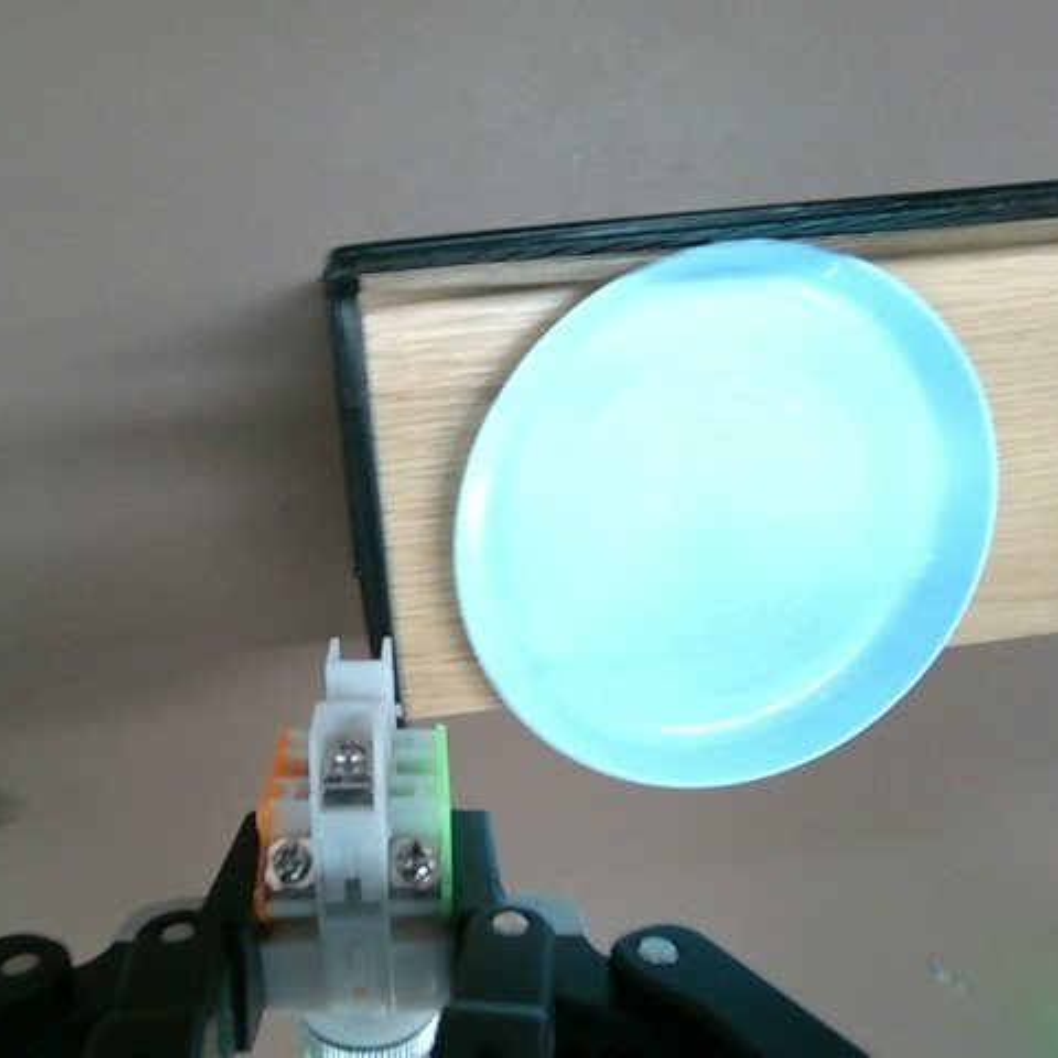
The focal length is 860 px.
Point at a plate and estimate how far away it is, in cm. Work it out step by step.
Position in the image: (726, 516)
Edges: (520, 719), (930, 309)
Span in the image = √((930 - 520)² + (719 - 309)²) = 580 px
Real span ≈ 18.7 cm
Distance from the camera = focal length × real span / span in the image = 860 × 18.7 / 580 = 27.7 cm
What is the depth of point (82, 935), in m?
0.501
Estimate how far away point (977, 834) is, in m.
0.559
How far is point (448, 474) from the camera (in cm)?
27.9
